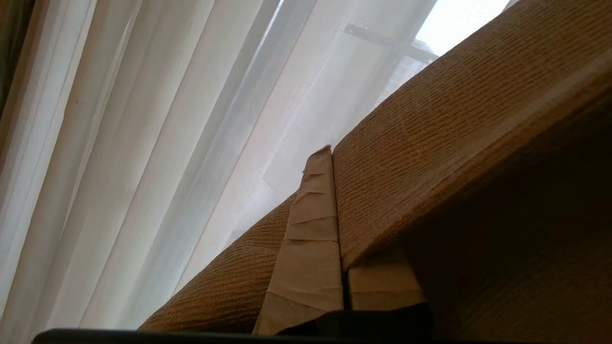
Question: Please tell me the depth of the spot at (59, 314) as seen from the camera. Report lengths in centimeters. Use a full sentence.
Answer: The distance between the camera and the spot at (59, 314) comes out to 74.6 cm.

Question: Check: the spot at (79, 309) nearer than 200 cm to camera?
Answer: Yes

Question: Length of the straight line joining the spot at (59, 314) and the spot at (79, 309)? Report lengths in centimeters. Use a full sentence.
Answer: The spot at (59, 314) and the spot at (79, 309) sit about 5.7 cm from each other.

